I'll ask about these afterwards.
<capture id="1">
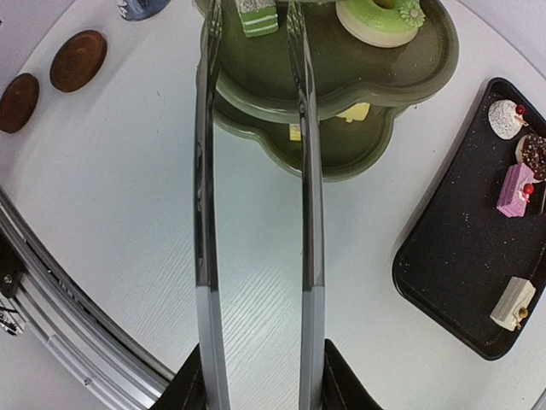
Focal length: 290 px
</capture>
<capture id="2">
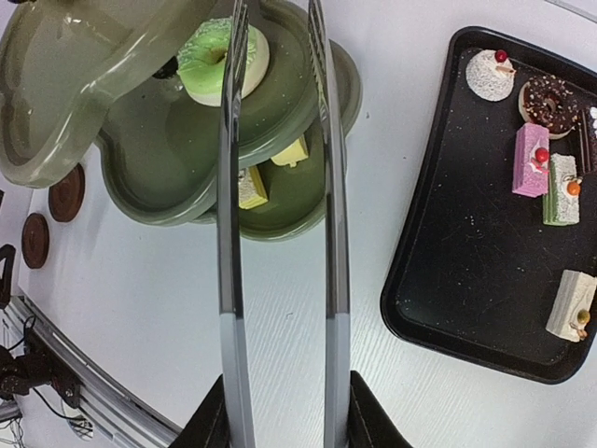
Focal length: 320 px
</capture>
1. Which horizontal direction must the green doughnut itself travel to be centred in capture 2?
Right.
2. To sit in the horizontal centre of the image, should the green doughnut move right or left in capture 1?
Left.
